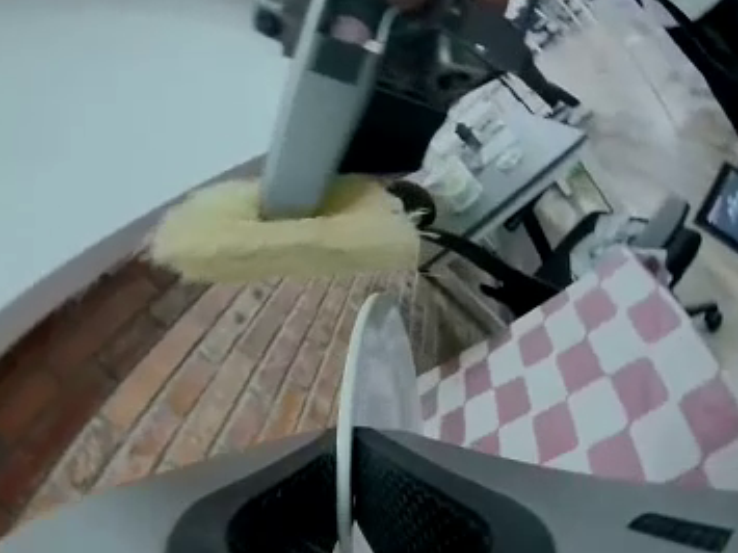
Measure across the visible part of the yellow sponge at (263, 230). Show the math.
Physical size ≈ 9.6 cm
Edge pixels: (156, 234), (411, 225)
Size in pixels = √((411 − 156)² + (234 − 225)²) = 255 px
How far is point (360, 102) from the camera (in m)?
0.11
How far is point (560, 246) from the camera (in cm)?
107.1
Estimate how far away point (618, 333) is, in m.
0.40
